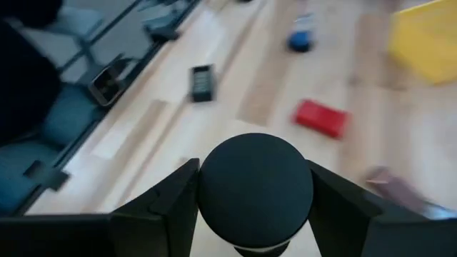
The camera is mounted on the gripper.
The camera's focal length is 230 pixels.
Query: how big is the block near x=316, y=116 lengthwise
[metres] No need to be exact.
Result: 0.06
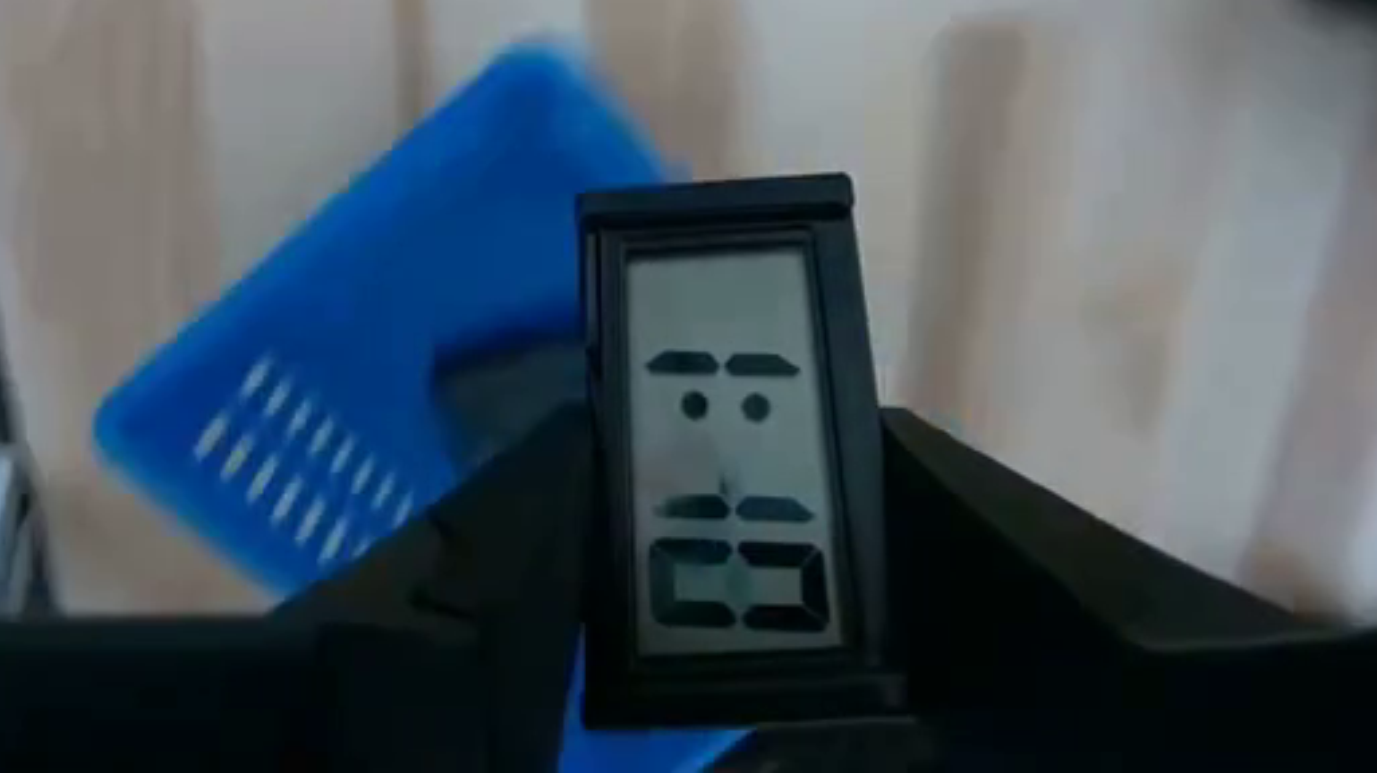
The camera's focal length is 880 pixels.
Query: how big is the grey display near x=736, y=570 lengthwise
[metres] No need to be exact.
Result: 0.04
